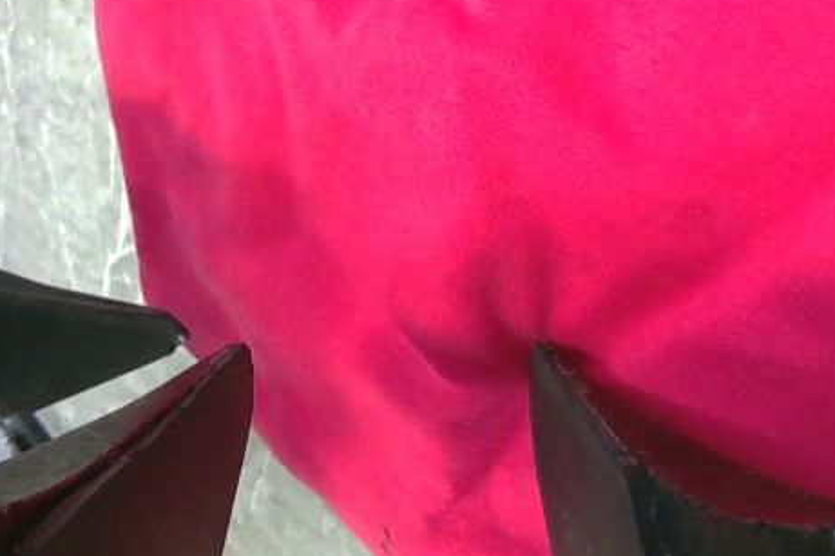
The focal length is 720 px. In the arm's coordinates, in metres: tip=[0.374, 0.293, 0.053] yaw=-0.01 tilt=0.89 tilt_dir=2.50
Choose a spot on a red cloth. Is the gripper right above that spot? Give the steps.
Red cloth: at (629, 105)
Going straight down, the gripper lands at: (415, 348)
Error right in the image ≈ 0.041 m
Error up in the image ≈ 0.056 m
Image right, in the arm's axes = (cos(yaw), sin(yaw)) = (cos(-0.01), sin(-0.01)) = (1.000, -0.010)
Image up, in the arm's axes = (-sin(yaw), cos(yaw)) = (0.010, 1.000)
Move = error right × image right + error up × image up = 0.041 × (1.000, -0.010) + 0.056 × (0.010, 1.000) = (0.042, 0.056) m
New position = tip + move = (0.374, 0.293) + (0.042, 0.056) = (0.416, 0.349) m
Distance to move = √(0.042² + 0.056²) = 0.070 m
Lined up (within 0.02 m)? 0.070 ≥ 0.02, so no
